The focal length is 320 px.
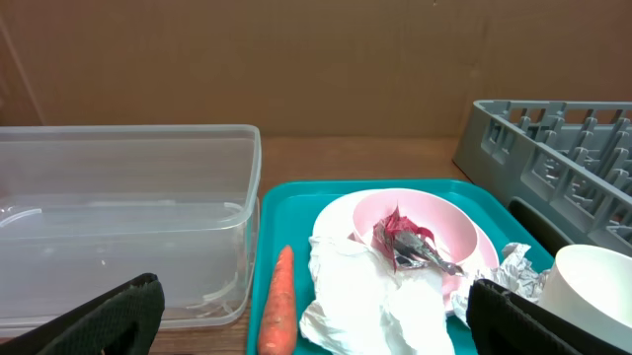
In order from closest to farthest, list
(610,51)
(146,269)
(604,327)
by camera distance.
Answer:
(604,327) < (146,269) < (610,51)

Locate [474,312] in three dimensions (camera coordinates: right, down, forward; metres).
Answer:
(0.046, 0.039, 0.093)

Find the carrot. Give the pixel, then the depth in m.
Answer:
(279,306), 0.252 m

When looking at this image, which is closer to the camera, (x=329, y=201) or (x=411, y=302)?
(x=411, y=302)

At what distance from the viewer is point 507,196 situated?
412 mm

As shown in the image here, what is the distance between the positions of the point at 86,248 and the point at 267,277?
148 millimetres

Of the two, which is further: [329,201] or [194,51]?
[194,51]

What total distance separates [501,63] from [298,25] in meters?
0.364

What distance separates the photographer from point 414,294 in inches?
9.50

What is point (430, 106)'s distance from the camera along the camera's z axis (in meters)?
0.598

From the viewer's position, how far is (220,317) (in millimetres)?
269

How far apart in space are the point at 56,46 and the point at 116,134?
272 millimetres

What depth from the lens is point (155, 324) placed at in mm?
92

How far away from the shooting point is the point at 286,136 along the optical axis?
0.607 m

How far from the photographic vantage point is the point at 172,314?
0.272 m

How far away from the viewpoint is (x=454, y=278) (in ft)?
0.870

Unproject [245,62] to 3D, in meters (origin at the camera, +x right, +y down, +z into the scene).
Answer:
(-0.120, -0.194, 0.535)

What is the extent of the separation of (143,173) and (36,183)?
13.5 cm
